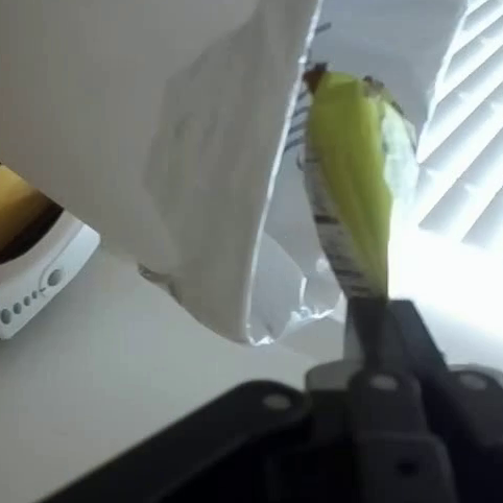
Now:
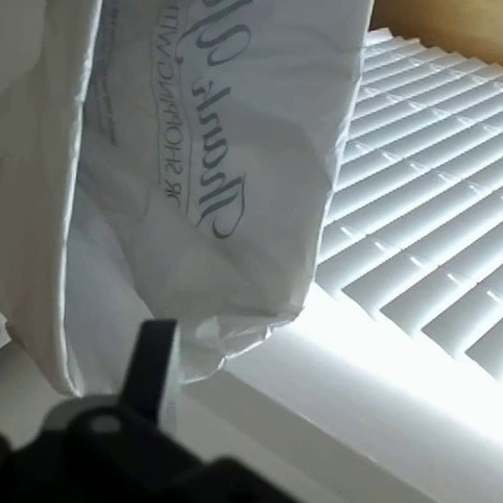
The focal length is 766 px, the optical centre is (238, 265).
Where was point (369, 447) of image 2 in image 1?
hidden
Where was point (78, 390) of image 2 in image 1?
[255, 339]
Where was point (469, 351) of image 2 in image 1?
out of view
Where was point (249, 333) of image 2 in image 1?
hidden
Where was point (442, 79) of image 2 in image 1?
out of view
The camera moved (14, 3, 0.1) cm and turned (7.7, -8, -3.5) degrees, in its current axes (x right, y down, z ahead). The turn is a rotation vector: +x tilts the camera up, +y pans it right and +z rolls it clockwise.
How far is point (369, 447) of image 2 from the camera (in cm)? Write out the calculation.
Same point in image 1: hidden, so can't triangulate
Depth ≈ 60.4 cm
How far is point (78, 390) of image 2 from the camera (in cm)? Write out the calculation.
Same point in image 1: (255, 339)
Lens distortion: small
Without the rotation = (255, 339) rotated by (-7.7, 8, 3.5) degrees = (357, 451)
Parallax in x = 357 − 78 = 279 px
Pixels from centre = 357 − 238 = 119 px
Depth = (focal length × move right − pixels from centre × move ahead) ÷ parallax = (766 × 14 − 119 × 0.1) ÷ 279 = (10724 − 11.9) ÷ 279 = 10712.1 ÷ 279 = 38.4 cm
